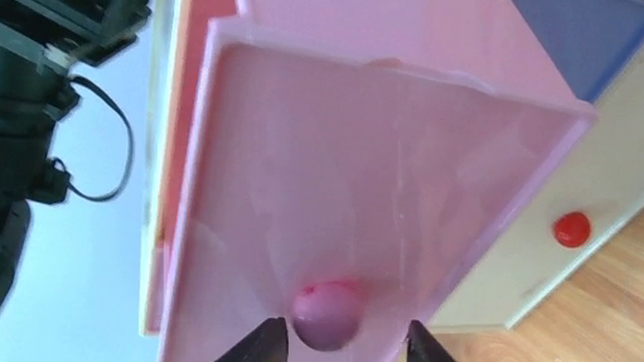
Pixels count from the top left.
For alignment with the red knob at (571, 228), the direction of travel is right.
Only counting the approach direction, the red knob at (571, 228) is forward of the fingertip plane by 0.112 m.
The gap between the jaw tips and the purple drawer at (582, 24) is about 0.132 m.
